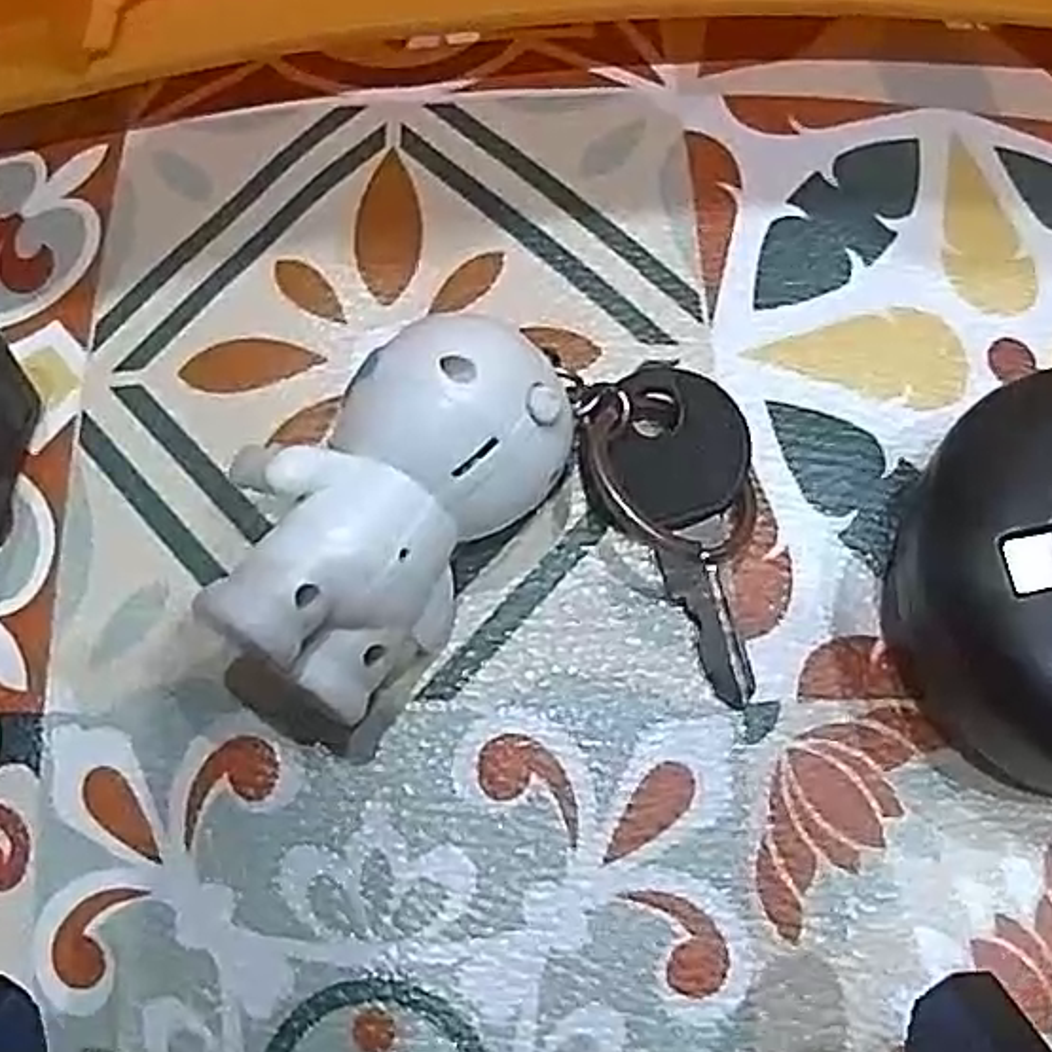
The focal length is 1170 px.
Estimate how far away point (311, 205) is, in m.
0.167
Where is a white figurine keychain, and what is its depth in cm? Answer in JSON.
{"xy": [452, 436], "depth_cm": 12.9}
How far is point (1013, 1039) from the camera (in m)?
0.094
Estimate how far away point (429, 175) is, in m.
0.168
